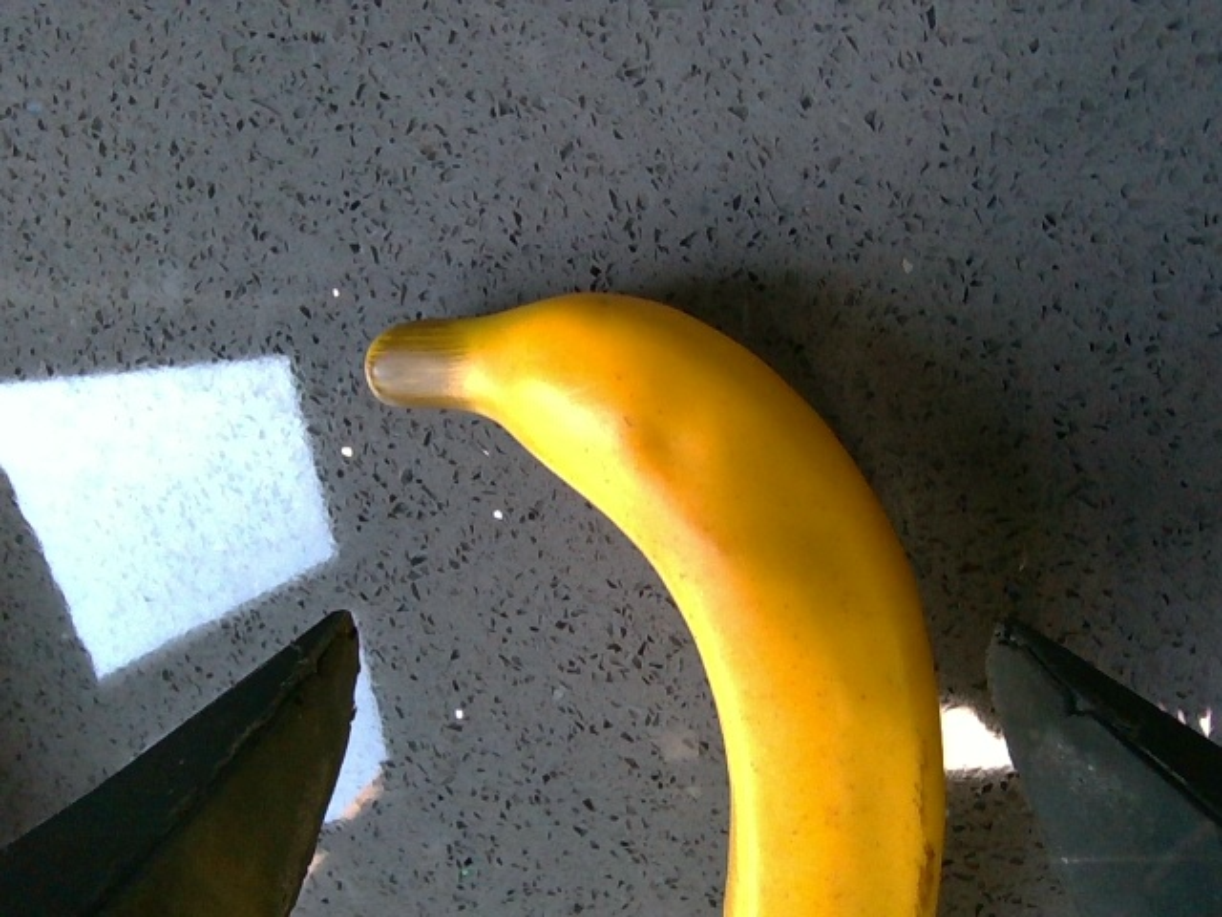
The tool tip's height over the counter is 2.4in.
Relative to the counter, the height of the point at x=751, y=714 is 1.4in.
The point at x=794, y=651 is 1.5in above the counter.
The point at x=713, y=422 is 1.4in above the counter.
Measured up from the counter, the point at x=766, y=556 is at 1.5in.
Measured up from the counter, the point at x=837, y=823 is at 1.5in.
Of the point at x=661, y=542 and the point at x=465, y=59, the point at x=465, y=59 is lower.
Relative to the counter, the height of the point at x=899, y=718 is 1.4in.
